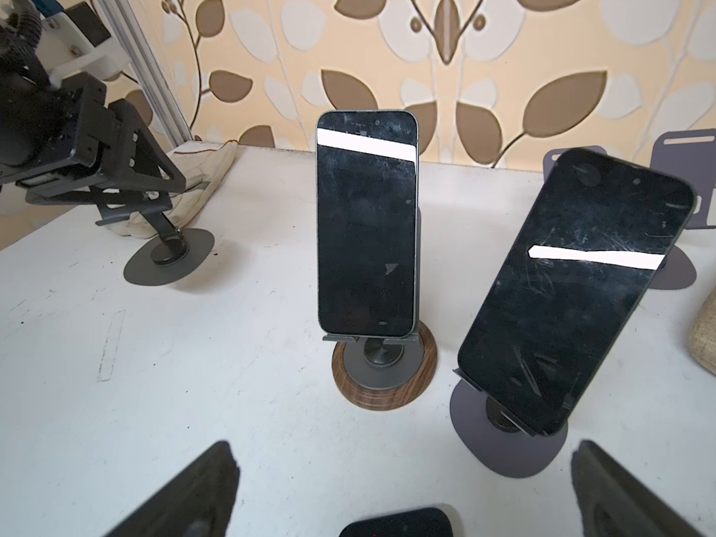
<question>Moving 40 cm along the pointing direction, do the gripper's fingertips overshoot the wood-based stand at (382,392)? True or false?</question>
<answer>True.</answer>
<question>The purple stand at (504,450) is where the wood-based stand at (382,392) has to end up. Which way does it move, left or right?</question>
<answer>right</answer>
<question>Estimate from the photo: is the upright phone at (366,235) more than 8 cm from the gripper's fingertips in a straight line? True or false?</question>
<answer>True.</answer>
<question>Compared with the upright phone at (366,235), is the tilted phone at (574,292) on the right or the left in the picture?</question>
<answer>right</answer>
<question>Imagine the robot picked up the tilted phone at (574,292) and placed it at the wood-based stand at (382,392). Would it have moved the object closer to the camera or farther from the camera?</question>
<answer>farther</answer>
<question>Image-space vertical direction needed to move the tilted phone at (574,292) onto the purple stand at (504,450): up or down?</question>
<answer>down</answer>
